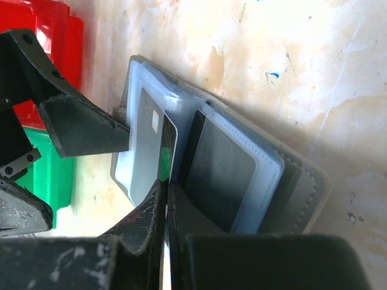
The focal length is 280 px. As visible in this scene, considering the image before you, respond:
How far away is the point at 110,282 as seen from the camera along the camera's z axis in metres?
0.030

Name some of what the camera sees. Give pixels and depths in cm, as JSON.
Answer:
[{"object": "bank card", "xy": [167, 145], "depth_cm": 14.6}, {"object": "holder", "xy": [302, 184], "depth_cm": 10.3}]

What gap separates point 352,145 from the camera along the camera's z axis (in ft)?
0.315

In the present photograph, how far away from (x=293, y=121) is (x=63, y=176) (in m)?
0.278

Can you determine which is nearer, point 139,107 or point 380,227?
point 380,227

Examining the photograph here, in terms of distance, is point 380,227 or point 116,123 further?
point 116,123

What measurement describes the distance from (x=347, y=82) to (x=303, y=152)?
0.095 feet

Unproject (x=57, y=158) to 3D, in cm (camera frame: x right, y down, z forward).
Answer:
(-14.6, 1.4, 28.6)

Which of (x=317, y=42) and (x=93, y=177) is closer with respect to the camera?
(x=317, y=42)

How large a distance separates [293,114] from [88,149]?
0.489ft

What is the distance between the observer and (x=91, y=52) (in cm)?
25.7

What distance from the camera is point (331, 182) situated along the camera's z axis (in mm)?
102

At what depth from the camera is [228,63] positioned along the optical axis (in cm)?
13.4

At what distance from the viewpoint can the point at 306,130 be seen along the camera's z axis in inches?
4.24

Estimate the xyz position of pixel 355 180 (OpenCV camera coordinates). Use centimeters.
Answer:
(5.5, 1.2, 9.6)

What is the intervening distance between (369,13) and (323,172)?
0.177 feet

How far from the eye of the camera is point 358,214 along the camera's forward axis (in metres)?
0.096

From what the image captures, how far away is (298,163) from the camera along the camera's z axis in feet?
0.347
